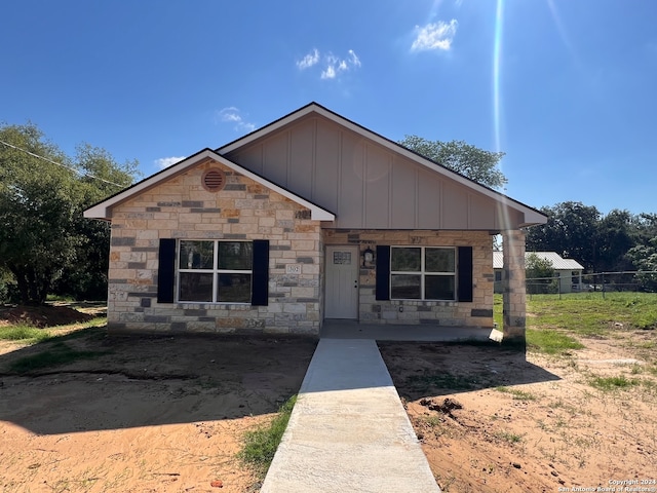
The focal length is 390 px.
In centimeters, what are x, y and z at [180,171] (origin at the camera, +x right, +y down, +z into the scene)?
(-328, -167, 868)

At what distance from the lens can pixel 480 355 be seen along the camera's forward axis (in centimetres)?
750

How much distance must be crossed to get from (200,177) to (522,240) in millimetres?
7309

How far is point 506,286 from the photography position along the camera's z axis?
348 inches

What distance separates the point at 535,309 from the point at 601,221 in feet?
177

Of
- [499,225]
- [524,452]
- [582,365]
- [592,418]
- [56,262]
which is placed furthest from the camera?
[56,262]

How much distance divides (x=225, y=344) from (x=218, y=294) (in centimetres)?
134

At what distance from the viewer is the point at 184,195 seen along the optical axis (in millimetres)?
8805

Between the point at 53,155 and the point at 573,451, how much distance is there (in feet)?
96.5

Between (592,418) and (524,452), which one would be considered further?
(592,418)

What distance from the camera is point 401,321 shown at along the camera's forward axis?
10.5 metres

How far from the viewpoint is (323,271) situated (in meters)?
10.4

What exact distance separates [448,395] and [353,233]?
6173 mm

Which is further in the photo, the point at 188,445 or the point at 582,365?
the point at 582,365

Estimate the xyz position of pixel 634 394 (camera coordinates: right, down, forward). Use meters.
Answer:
(4.20, 2.03, 5.37)

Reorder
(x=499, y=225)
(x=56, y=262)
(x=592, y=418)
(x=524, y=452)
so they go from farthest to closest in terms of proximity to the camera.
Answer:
(x=56, y=262) > (x=499, y=225) > (x=592, y=418) > (x=524, y=452)

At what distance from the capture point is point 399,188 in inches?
357

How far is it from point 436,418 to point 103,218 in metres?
8.08

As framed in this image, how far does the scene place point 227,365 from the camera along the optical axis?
6.46m

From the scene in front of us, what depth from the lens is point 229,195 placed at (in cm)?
873

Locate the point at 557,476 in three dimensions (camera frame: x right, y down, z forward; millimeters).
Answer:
(1921, 1921, 3281)

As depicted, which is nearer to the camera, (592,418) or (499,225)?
(592,418)

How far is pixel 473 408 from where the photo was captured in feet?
15.6
